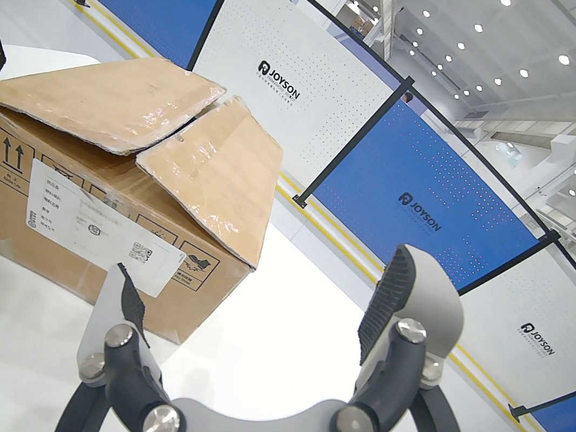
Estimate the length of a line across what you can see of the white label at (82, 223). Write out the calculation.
True size ~ 14.3 cm
Edges: (29, 190), (169, 279)
Size in pixels = sqrt((169 - 29)**2 + (279 - 190)**2) = 166 px
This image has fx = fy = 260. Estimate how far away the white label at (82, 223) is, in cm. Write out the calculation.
Distance from the camera = focal length * true size / size in pixels = 260 * 14.3 / 166 = 22.4 cm
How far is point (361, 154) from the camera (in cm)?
201.3
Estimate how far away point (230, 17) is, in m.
1.92
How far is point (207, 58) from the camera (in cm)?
212.1
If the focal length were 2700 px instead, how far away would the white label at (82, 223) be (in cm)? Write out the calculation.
Distance from the camera = focal length * true size / size in pixels = 2700 * 14.3 / 166 = 232.6 cm
